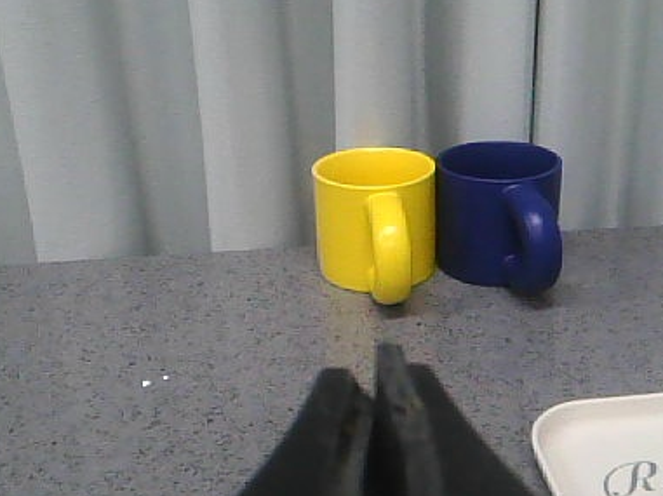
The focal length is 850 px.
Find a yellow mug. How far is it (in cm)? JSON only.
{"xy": [375, 190], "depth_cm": 56.9}
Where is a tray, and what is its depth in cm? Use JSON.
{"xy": [618, 458], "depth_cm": 42.5}
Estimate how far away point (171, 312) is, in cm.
58.6
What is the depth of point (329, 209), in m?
0.592
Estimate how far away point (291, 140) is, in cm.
66.6
